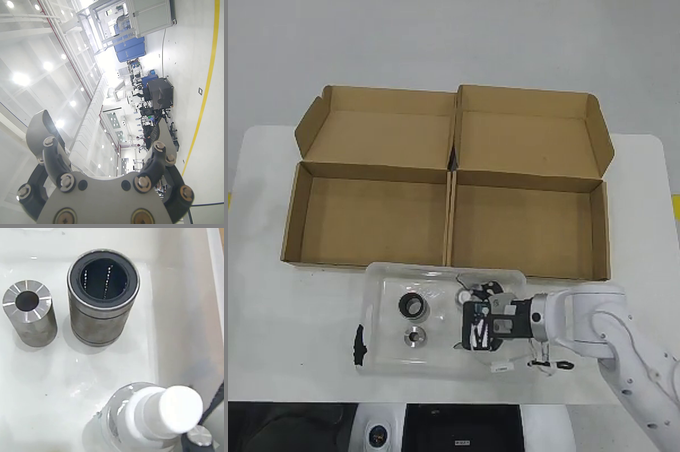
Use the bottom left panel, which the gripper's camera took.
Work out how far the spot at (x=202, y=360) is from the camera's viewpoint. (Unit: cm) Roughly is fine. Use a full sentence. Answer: Seen from the camera, the spot at (x=202, y=360) lies at a depth of 16 cm.
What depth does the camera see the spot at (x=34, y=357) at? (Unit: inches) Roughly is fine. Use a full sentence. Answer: Looking through the camera, the spot at (x=34, y=357) is about 9 in away.
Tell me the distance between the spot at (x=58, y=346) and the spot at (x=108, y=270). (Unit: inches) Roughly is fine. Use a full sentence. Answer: A string stretched from the spot at (x=58, y=346) to the spot at (x=108, y=270) would measure 3 in.
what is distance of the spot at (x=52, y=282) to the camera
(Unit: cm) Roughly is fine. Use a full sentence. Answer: The distance between the lens and the spot at (x=52, y=282) is 25 cm.
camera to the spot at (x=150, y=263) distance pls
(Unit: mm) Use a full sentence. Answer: The camera is separated from the spot at (x=150, y=263) by 268 mm.
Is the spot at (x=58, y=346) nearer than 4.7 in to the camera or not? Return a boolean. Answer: false
